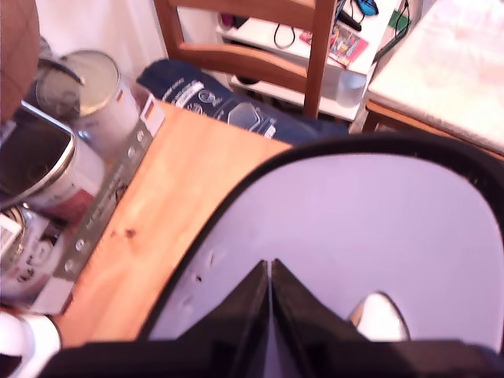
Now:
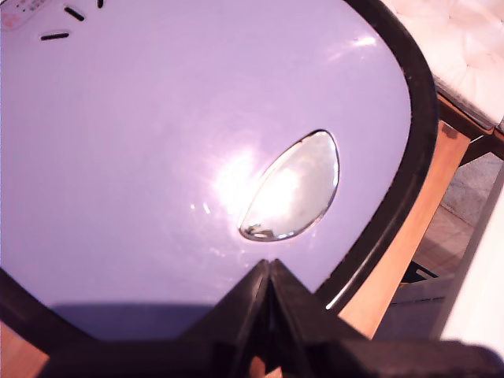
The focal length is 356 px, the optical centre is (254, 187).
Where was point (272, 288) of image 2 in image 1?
on the gripper
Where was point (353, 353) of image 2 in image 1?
on the gripper
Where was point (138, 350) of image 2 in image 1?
on the gripper
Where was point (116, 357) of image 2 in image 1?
on the gripper
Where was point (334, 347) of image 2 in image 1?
on the gripper
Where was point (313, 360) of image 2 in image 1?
on the gripper
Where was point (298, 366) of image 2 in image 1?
on the gripper
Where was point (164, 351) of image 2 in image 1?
on the gripper
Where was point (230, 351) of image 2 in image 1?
on the gripper
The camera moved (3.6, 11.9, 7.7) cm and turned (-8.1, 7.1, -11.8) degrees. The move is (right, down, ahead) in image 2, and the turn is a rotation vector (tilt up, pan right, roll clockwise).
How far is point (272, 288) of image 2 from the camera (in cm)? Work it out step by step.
Same point in image 1: it moves with the camera, so can't triangulate
Depth ~ 11.3 cm
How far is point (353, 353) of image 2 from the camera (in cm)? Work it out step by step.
Same point in image 1: it moves with the camera, so can't triangulate
Depth ~ 5.4 cm
